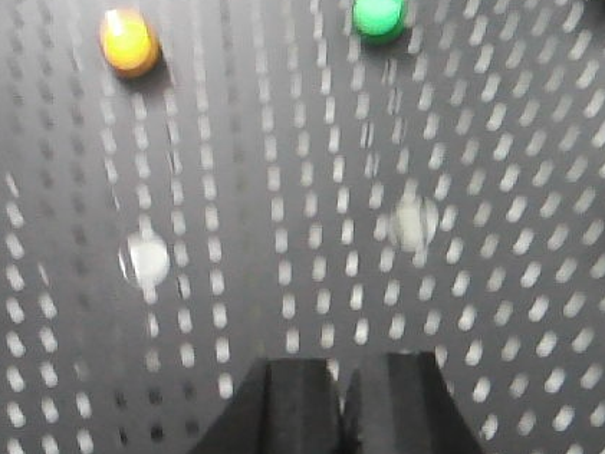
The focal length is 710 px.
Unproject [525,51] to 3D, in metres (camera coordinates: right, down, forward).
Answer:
(0.115, -0.091, 0.360)

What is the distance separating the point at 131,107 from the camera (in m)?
0.386

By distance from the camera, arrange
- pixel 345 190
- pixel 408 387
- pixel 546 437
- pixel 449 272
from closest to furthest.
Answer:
1. pixel 408 387
2. pixel 546 437
3. pixel 449 272
4. pixel 345 190

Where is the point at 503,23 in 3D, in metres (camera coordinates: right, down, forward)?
(0.106, -0.107, 0.367)

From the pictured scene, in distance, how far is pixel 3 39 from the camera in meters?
0.416

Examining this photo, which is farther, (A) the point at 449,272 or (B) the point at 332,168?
(B) the point at 332,168

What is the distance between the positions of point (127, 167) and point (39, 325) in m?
0.089

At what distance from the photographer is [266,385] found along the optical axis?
102 millimetres

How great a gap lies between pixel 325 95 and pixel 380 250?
9.2 cm

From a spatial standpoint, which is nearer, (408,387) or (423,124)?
(408,387)

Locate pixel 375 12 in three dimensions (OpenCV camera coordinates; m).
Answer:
(0.038, -0.111, 0.363)

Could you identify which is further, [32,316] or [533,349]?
[32,316]

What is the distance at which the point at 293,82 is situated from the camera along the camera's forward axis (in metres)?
0.376

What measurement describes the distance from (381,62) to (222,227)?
0.396 ft

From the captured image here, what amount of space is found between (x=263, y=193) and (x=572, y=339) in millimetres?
160

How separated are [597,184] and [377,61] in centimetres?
12.8

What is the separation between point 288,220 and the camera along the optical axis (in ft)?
1.135

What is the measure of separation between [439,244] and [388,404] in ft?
0.775

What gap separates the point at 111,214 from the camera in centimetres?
36.5

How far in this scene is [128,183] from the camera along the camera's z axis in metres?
0.370

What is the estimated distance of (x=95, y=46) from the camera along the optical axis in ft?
1.328

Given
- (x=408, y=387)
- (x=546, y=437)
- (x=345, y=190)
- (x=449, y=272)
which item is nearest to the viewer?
(x=408, y=387)

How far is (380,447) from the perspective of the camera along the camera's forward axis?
0.281ft
